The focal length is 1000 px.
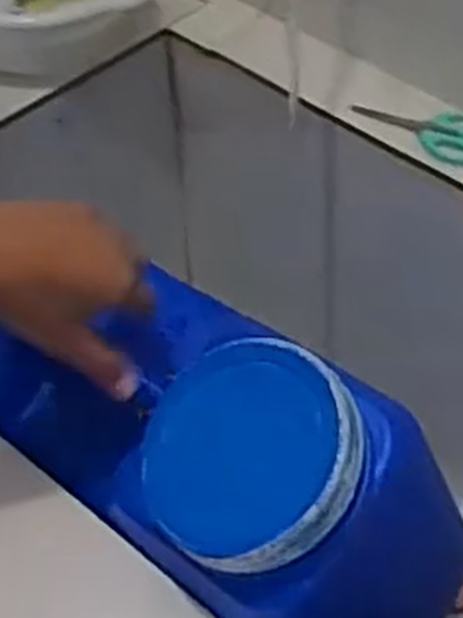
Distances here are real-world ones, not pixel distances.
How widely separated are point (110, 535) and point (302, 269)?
46.3cm

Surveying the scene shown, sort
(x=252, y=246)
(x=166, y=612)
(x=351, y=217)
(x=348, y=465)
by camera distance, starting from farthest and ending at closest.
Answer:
(x=252, y=246) > (x=351, y=217) > (x=166, y=612) > (x=348, y=465)

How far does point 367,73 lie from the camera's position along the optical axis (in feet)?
2.878

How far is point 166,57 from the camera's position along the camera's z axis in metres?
0.961

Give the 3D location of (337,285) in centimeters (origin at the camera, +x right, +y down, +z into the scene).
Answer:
(10.6, -2.4, 98.8)

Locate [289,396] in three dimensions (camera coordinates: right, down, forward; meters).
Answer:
(0.031, 0.046, 0.531)

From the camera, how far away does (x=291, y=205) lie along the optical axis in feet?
3.170

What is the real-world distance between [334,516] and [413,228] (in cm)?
42.1

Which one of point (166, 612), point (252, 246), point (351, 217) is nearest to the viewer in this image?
point (166, 612)

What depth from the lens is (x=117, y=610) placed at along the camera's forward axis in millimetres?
573

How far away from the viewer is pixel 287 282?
102.9cm

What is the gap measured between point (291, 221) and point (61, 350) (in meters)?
0.481

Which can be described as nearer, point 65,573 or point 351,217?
point 65,573

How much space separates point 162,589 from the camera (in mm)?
581

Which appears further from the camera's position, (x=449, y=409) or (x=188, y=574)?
(x=449, y=409)

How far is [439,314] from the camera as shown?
913mm

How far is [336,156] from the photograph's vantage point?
0.881 meters

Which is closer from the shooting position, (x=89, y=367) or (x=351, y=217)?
(x=89, y=367)

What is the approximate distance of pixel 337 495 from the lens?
500mm

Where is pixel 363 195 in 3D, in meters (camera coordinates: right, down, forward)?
(0.119, -0.103, 0.888)

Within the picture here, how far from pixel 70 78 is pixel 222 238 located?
0.817 feet

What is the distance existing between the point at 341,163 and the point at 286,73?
94 mm

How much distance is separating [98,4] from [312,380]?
18.46 inches
